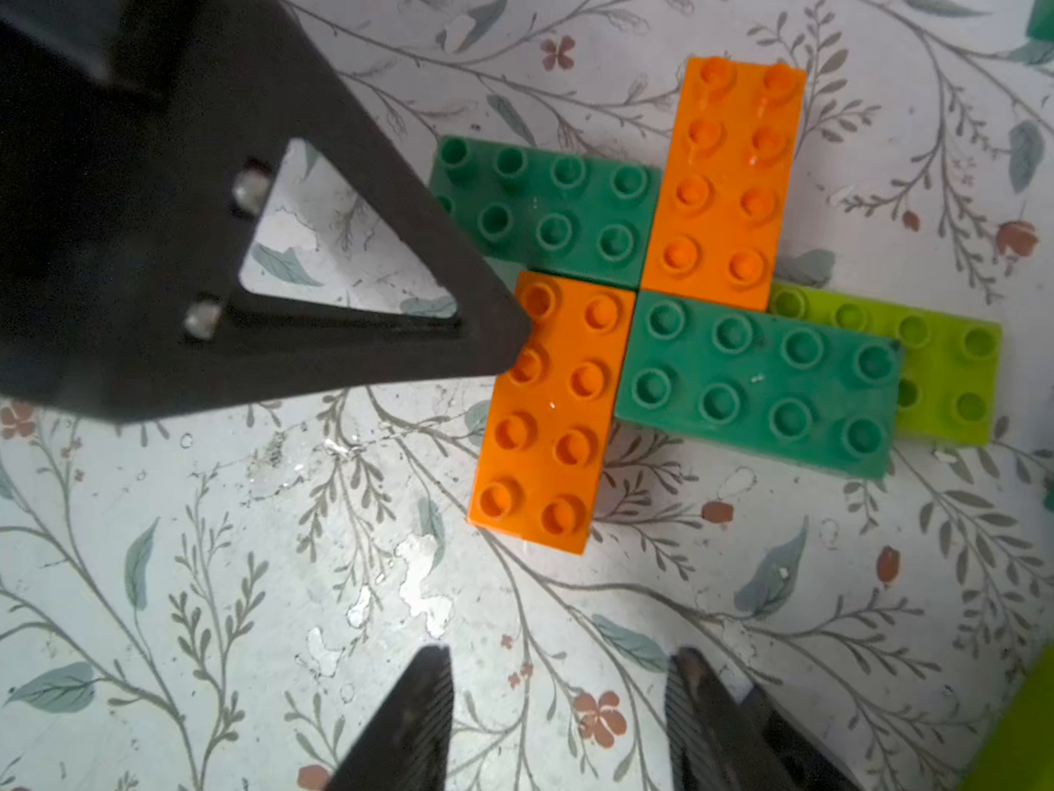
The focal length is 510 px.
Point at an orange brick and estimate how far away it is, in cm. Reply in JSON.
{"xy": [729, 163], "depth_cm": 14.1}
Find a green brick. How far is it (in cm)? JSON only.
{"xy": [770, 386], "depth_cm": 13.0}
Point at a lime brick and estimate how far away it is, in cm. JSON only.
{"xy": [953, 348], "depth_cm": 14.1}
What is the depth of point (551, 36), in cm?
19.1
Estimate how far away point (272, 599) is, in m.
0.172
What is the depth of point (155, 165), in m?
0.065
